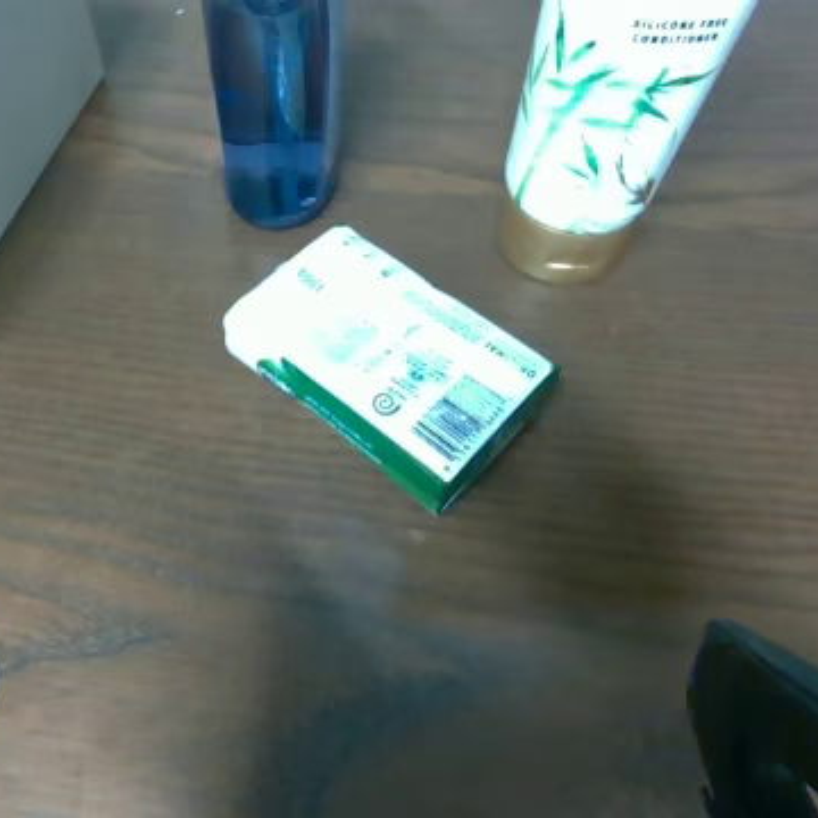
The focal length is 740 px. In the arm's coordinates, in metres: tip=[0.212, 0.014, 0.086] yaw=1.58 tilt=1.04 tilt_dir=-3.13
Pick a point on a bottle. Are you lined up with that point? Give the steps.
Bottle: at (630, 57)
Where the gripper would land, going straight down: (331, 788)
Offset right in the picture ≈ 0.079 m
Offset up in the picture ≈ 0.160 m
Picture right, in the arm's axes = (cos(yaw), sin(yaw)) = (cos(1.58), sin(1.58)) = (-0.009, 1.000)
Picture up, in the arm's axes = (-sin(yaw), cos(yaw)) = (-1.000, -0.009)
Move = offset right × picture right + offset up × picture up = 0.079 × (-0.009, 1.000) + 0.160 × (-1.000, -0.009) = (-0.161, 0.078) m
Goal = tip + move = (0.212, 0.014) + (-0.161, 0.078) = (0.051, 0.092) m
Length of the move = √((-0.161)² + 0.078²) = 0.179 m
Lined up (within 0.02 m)? 0.179 ≥ 0.02, so no
